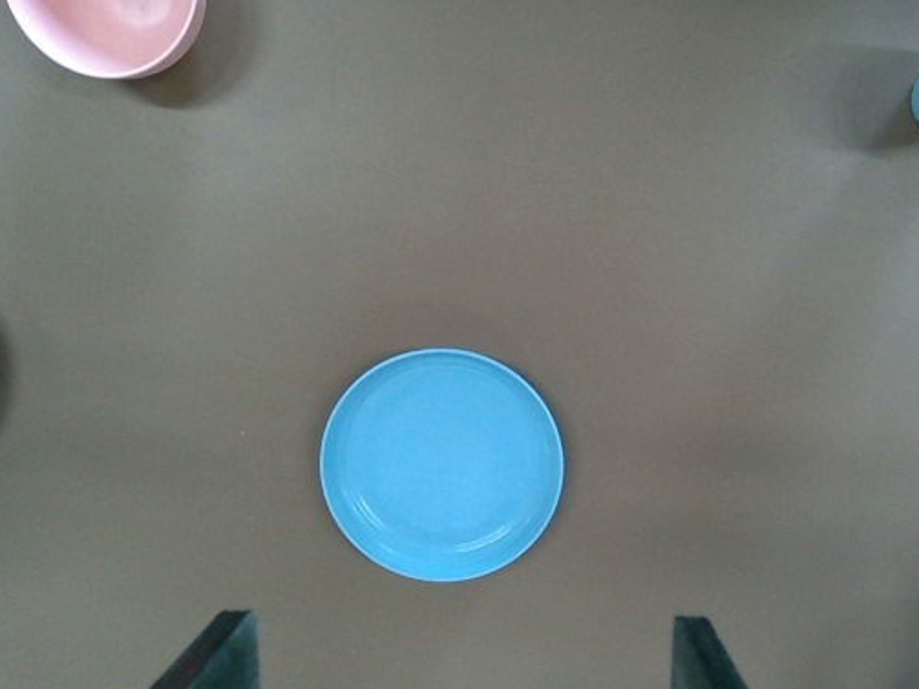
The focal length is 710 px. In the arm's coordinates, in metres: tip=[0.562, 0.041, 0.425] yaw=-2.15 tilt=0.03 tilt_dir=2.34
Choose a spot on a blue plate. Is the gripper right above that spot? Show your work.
Blue plate: pixel (443, 465)
Where the gripper would land: (503, 372)
Gap right in the image ≈ -0.053 m
Gap up in the image ≈ -0.080 m
Image right, in the arm's axes = (cos(yaw), sin(yaw)) = (cos(-2.15), sin(-2.15)) = (-0.547, -0.837)
Image up, in the arm's axes = (-sin(yaw), cos(yaw)) = (0.837, -0.547)
Move = gap right × image right + gap up × image up = -0.053 × (-0.547, -0.837) + (-0.080) × (0.837, -0.547) = (-0.038, 0.088) m
Target = tip + move = (0.562, 0.041) + (-0.038, 0.088) = (0.524, 0.129) m
Distance to move = √((-0.038)² + 0.088²) = 0.096 m
Lined up (within 0.02 m)? 0.096 ≥ 0.02, so no
